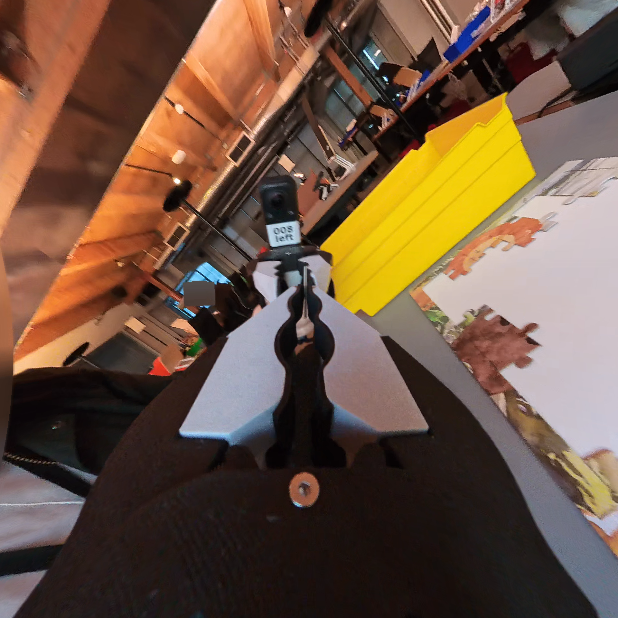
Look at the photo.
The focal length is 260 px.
**Distance between the spot at <65, 236> and the spot at <483, 94> please
(in cm)**
approx 582 centimetres

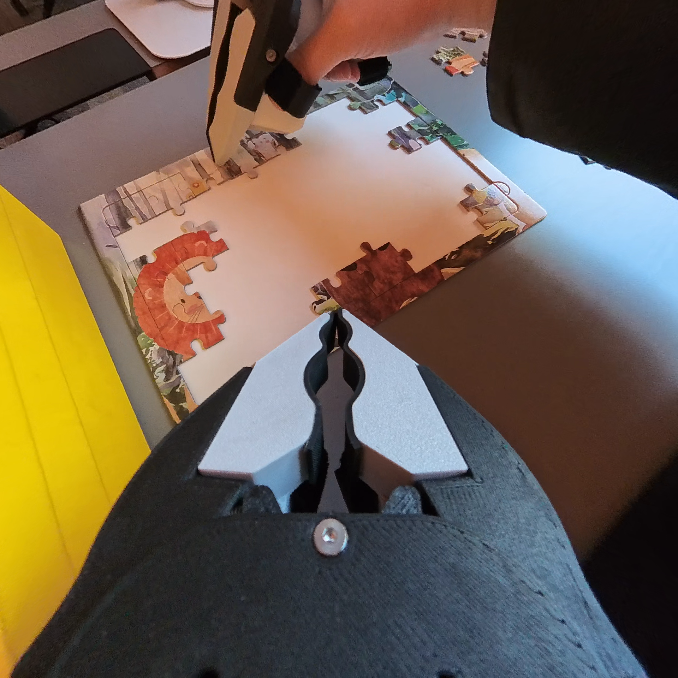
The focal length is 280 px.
**Distance between the spot at <125, 53> and the spot at <266, 123> please
(in cm)**
approx 24 centimetres

